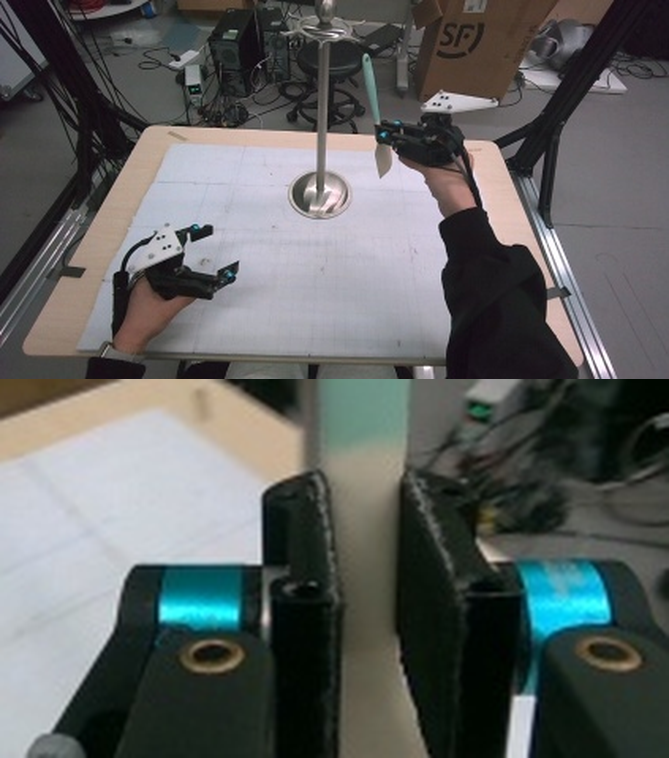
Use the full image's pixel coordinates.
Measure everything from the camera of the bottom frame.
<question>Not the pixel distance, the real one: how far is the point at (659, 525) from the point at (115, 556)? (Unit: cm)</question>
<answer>138 centimetres</answer>
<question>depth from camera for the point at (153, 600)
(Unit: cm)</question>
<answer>8 centimetres</answer>
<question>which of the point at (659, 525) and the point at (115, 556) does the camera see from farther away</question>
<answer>the point at (659, 525)</answer>
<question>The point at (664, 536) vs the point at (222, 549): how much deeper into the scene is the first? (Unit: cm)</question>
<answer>107 centimetres</answer>
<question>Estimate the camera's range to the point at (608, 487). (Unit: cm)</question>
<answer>170 centimetres</answer>
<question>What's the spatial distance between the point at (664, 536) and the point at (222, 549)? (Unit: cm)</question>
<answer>131 centimetres</answer>
